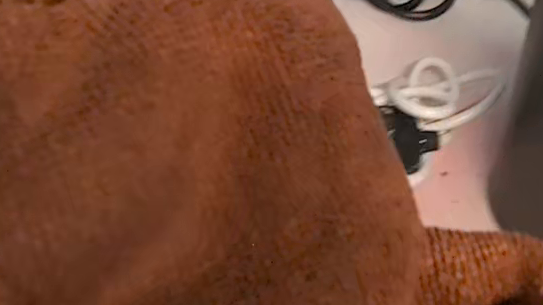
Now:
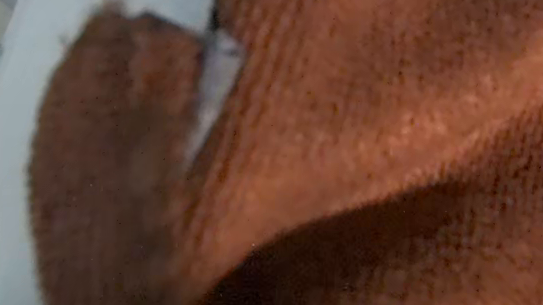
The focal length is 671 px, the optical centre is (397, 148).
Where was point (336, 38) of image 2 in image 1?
moved
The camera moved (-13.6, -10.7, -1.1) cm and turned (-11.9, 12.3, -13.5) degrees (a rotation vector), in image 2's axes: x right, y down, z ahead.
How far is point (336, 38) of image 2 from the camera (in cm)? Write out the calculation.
In image 1: it moved, so can't triangulate
Depth by eye: about 7.1 cm
